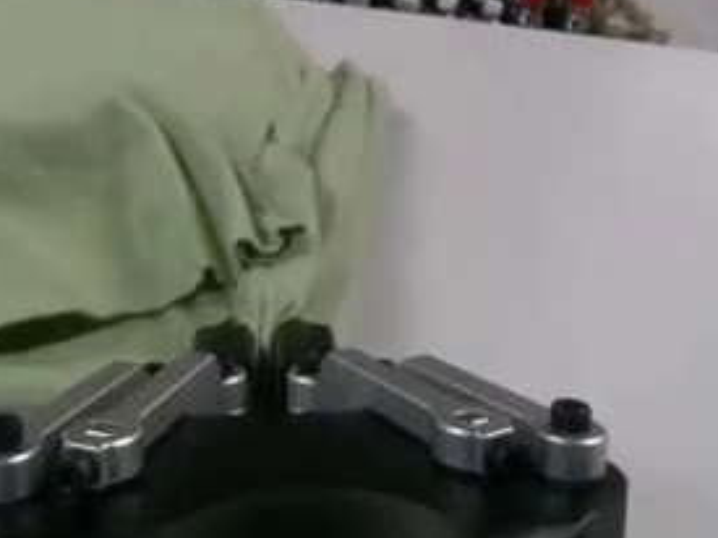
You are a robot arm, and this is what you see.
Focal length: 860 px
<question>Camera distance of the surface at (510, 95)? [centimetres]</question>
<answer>41.6 centimetres</answer>
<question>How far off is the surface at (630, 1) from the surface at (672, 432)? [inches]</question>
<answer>54.6 inches</answer>
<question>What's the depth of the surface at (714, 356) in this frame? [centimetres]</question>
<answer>25.9 centimetres</answer>
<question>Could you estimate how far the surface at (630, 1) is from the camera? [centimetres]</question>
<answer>146.4 centimetres</answer>
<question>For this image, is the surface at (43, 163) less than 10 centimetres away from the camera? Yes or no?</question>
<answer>No</answer>
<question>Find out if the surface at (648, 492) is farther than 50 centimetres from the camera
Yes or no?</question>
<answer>No</answer>
